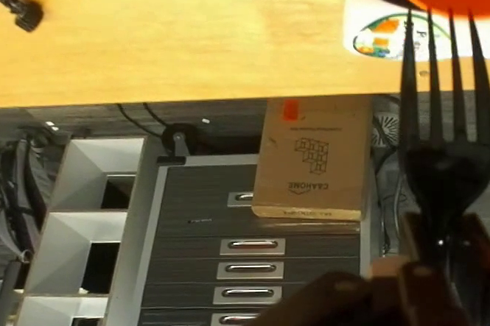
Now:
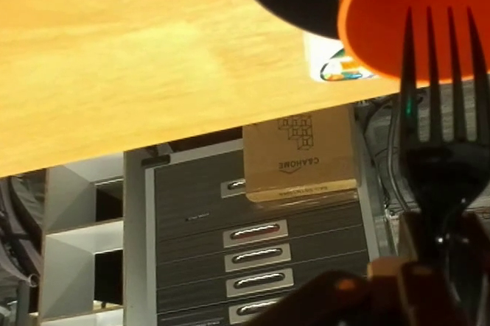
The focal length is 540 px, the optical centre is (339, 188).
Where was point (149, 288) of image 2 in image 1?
[138, 281]
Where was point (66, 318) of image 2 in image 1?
[50, 296]
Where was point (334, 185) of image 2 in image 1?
[338, 213]
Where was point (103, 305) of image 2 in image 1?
[88, 293]
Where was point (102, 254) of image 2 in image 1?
[98, 244]
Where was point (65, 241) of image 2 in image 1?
[67, 222]
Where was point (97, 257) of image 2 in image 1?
[93, 246]
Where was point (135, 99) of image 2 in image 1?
[180, 47]
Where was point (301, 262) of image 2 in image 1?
[292, 282]
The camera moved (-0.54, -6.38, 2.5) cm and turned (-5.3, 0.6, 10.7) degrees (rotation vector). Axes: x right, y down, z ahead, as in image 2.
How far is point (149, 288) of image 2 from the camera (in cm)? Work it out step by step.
Same point in image 1: (138, 281)
Lens distortion: small
With the camera's turn undone = (138, 281) rotated by (5.3, -0.6, -10.7) degrees = (151, 266)
Parallax in y = 266 - 288 = -22 px
Pixels from centre = 266 - 188 = 78 px
Depth = (focal length · move down - pixels from centre · move ahead) / parallax = (540 · (-6.38) - 78 · 2.5) / (-22) = (-3445.2 - 195) / (-22) = -3640.2 / (-22) = 165.5 cm
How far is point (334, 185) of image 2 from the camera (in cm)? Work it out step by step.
Same point in image 1: (338, 213)
Lens distortion: small
With the camera's turn undone = (338, 213) rotated by (5.3, -0.6, -10.7) degrees = (332, 164)
Parallax in y = 164 - 185 = -21 px
Pixels from centre = 164 - 188 = -24 px
Depth = (focal length · move down - pixels from centre · move ahead) / parallax = (540 · (-6.38) - (-24) · 2.5) / (-21) = (-3445.2 - (-60)) / (-21) = -3385.2 / (-21) = 161.2 cm
